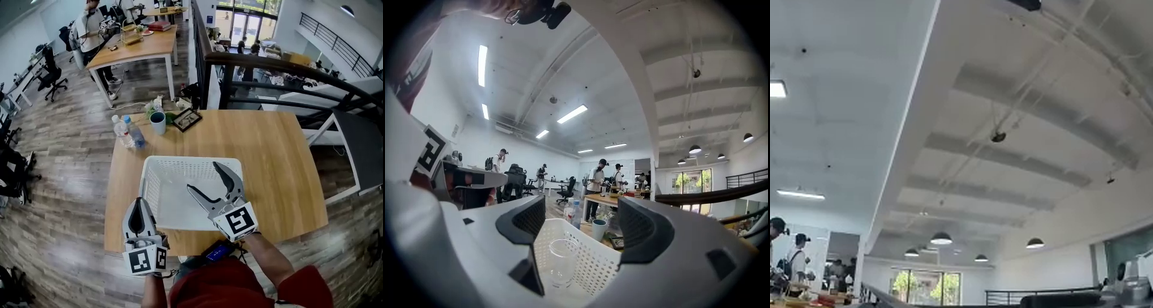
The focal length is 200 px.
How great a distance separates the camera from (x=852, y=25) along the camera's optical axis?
195.9 cm

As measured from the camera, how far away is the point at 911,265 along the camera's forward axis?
17.604ft

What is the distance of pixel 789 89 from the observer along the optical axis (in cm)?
226.8

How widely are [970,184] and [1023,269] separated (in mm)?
3796

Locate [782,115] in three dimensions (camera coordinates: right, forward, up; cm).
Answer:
(-297.5, 255.8, 90.6)

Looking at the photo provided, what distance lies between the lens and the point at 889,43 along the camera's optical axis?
7.487ft

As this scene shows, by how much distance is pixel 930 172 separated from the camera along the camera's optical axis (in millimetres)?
4827

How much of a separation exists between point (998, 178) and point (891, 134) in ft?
9.751

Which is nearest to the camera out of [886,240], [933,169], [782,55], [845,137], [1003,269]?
[782,55]

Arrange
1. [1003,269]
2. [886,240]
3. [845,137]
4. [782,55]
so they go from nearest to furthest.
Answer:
[782,55] → [845,137] → [886,240] → [1003,269]

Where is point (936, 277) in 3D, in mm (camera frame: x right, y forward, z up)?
(-544, 5510, -3829)

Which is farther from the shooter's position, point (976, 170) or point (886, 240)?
point (886, 240)

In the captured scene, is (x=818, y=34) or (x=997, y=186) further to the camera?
(x=997, y=186)

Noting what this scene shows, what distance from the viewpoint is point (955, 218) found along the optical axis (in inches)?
247.08

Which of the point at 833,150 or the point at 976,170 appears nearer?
the point at 833,150

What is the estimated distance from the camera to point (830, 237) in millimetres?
4001

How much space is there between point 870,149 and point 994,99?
96.92 inches

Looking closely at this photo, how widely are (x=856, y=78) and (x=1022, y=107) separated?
2.417m

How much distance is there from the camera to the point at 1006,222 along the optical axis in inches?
285.18

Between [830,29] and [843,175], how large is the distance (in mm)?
3507

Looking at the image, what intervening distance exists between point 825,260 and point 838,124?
3502mm

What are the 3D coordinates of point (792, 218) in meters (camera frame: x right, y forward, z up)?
(-4.326, 3.651, -1.548)

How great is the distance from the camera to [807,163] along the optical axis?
3703mm
